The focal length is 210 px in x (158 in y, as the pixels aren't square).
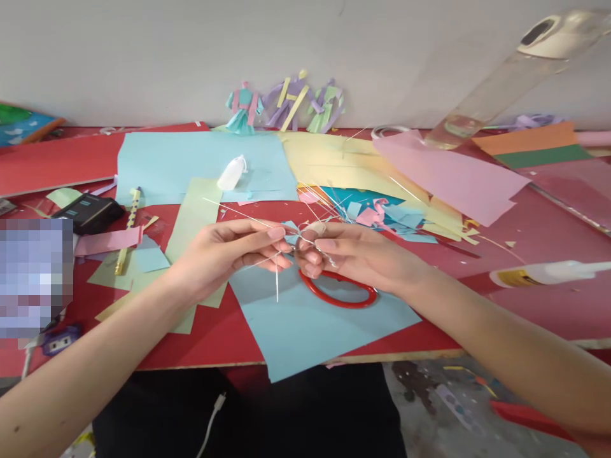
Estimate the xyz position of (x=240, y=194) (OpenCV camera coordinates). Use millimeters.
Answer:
(-105, -75, 321)

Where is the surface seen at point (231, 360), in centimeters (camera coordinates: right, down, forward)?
(-7.3, 17.7, 19.2)

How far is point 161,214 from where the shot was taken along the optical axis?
26.5 cm

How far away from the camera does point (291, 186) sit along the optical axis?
358 millimetres

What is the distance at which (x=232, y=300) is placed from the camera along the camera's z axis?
22.2 centimetres

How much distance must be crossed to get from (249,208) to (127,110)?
40.6 centimetres

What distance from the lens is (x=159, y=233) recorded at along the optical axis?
0.247m

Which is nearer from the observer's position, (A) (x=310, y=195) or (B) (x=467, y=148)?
(A) (x=310, y=195)

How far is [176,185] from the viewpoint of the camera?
0.295 metres

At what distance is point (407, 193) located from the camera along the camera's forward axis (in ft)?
1.346

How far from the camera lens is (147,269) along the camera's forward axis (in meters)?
0.214

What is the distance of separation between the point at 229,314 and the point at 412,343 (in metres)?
0.200

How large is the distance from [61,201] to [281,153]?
395mm

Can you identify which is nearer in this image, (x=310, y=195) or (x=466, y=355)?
(x=466, y=355)

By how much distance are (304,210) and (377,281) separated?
165 mm

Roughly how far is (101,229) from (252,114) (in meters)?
0.388

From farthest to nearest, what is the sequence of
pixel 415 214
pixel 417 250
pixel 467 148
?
pixel 467 148 → pixel 415 214 → pixel 417 250

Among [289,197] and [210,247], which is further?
[289,197]

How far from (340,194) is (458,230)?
183 mm

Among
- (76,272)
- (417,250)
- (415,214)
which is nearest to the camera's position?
(76,272)

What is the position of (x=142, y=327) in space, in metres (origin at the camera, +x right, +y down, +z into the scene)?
(-0.135, 0.111, 0.141)

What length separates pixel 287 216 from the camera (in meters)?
0.319

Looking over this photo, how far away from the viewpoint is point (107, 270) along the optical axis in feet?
0.654
